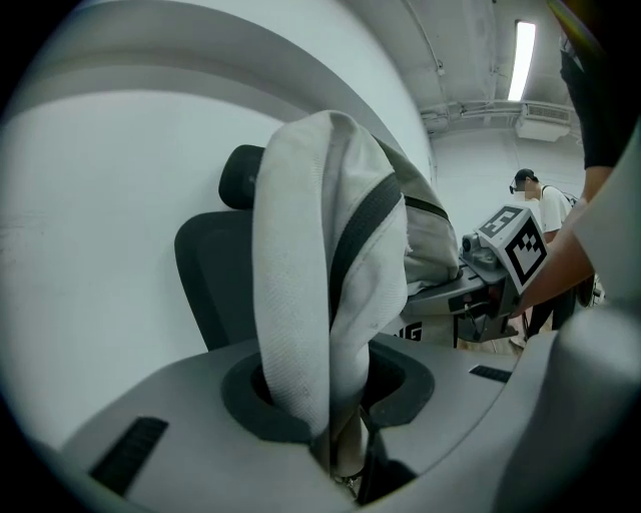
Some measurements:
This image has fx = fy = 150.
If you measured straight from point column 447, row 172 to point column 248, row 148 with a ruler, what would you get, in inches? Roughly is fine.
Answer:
As the crow flies, point column 447, row 172 to point column 248, row 148 is 133 inches.
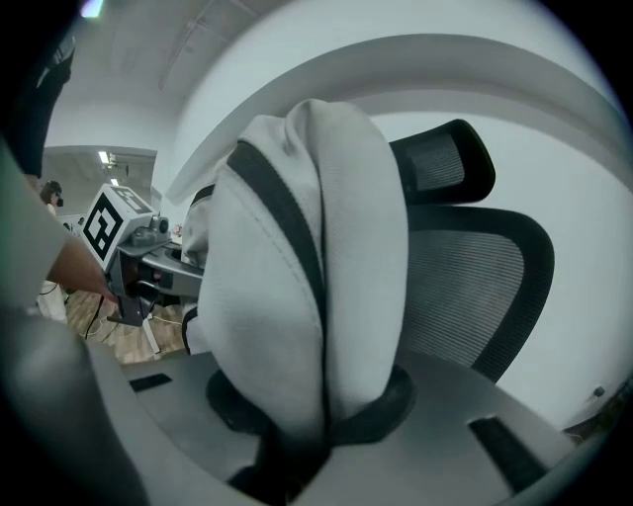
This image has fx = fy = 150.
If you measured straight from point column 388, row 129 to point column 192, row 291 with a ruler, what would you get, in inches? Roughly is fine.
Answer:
As the crow flies, point column 388, row 129 to point column 192, row 291 is 21 inches.
